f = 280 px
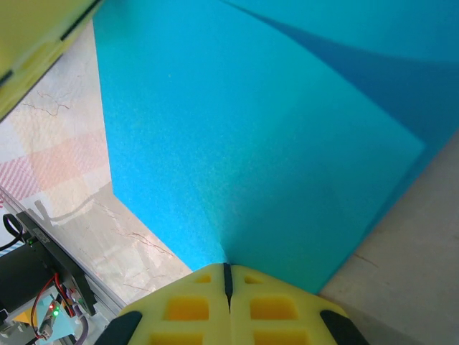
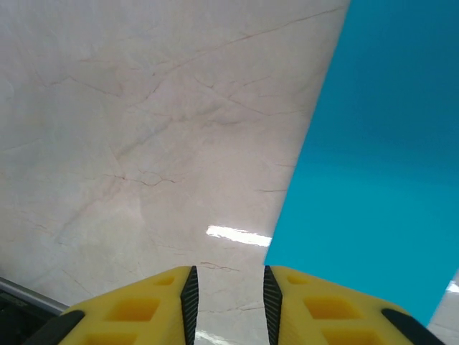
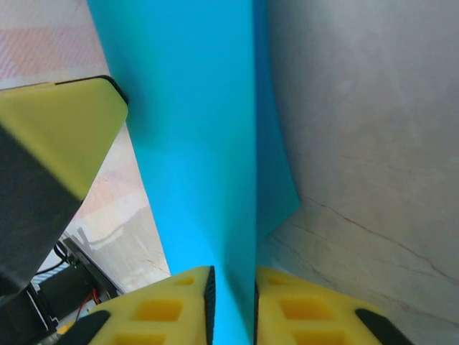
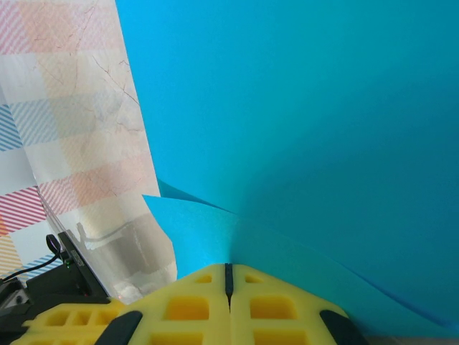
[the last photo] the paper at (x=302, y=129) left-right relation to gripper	right
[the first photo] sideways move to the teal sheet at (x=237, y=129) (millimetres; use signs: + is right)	1
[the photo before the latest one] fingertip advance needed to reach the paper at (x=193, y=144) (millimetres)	26
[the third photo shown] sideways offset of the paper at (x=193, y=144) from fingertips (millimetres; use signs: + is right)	-13
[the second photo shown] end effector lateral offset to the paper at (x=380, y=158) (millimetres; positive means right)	85
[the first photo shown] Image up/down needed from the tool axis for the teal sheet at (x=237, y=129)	up
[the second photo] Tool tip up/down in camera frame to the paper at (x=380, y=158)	up
